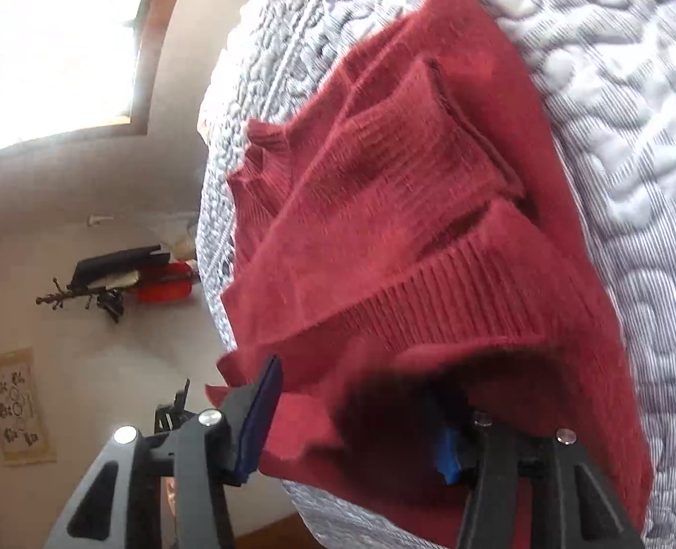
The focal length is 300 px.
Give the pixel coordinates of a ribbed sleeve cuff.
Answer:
(421, 131)

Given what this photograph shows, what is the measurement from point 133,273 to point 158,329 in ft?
1.76

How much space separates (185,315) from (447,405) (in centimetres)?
249.6

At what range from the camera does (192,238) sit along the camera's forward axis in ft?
7.78

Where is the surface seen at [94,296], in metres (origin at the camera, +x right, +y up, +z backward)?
(-1.863, -0.136, -1.701)

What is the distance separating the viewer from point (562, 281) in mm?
79

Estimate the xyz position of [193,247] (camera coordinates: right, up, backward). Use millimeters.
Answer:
(-1235, 240, -2326)

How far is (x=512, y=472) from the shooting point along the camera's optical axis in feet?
0.16

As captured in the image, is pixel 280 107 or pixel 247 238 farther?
pixel 247 238

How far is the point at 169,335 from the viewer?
6.756ft

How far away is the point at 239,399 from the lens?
8.9 cm

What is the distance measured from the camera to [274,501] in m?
2.00

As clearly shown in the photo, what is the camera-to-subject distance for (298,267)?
0.794 ft

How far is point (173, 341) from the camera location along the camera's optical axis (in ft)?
6.76

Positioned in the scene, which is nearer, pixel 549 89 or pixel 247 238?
pixel 549 89

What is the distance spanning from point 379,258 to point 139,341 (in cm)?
238.0

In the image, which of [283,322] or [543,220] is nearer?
[543,220]

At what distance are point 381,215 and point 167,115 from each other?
7.041 feet
